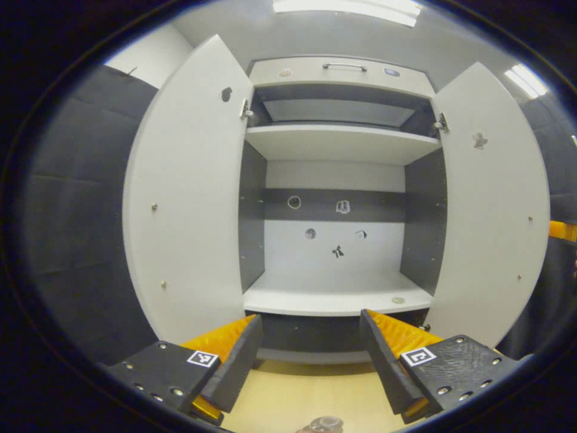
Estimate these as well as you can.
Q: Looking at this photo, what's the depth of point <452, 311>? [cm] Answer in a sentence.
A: The distance from the camera to point <452, 311> is 23.4 cm.
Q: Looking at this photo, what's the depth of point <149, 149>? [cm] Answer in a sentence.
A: The distance from the camera to point <149, 149> is 15.2 cm.
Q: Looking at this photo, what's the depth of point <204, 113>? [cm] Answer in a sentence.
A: The distance from the camera to point <204, 113> is 23.1 cm.
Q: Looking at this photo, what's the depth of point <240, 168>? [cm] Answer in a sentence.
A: The distance from the camera to point <240, 168> is 42.8 cm.
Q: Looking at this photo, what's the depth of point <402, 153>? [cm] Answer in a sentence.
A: The distance from the camera to point <402, 153> is 43.8 cm.
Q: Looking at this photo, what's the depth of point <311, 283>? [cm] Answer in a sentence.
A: The distance from the camera to point <311, 283> is 53.7 cm.
